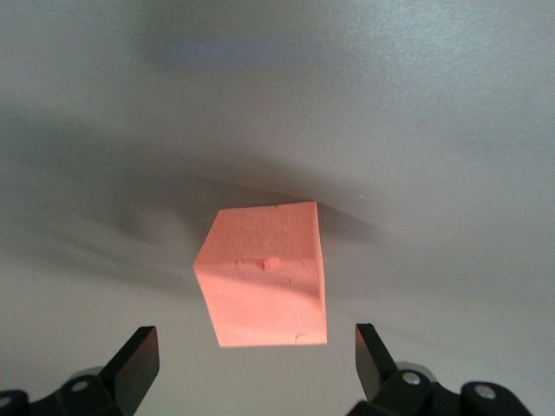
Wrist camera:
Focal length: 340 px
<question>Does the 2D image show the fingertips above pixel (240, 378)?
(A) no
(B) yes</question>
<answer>(B)</answer>
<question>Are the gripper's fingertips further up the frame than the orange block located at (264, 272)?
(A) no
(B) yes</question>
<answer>(A)</answer>
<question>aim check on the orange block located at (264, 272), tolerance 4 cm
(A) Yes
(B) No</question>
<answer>(A)</answer>
